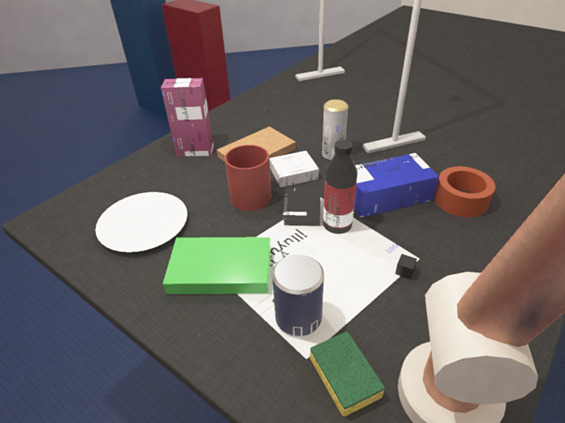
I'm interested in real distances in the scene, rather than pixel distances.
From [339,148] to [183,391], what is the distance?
1.221 metres

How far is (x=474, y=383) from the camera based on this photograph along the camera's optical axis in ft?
1.449

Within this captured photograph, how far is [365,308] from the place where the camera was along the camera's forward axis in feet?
2.236

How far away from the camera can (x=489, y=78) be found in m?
1.321

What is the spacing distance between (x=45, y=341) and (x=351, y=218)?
151.8 cm

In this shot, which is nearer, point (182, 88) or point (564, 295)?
point (564, 295)

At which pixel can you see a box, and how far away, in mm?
[219, 266], 721 mm

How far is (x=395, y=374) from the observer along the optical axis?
59.4 centimetres

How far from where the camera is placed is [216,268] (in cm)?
71.7

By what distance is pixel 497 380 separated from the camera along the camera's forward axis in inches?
16.96

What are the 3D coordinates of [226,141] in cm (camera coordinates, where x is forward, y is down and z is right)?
(108.4, -18.0, -14.3)

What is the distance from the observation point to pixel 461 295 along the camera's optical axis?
467 millimetres

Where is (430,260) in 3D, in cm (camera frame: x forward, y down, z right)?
(75.5, 8.8, 26.4)

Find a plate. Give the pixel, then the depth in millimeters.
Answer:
[141, 221], 851 millimeters

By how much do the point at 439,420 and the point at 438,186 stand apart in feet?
1.572

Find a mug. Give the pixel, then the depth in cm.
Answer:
(249, 180), 82.3 cm

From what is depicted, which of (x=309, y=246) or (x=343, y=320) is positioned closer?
(x=343, y=320)

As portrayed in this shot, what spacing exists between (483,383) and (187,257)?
0.490 metres

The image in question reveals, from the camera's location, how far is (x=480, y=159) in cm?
99.0

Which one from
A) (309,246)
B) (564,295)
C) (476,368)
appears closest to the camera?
(564,295)
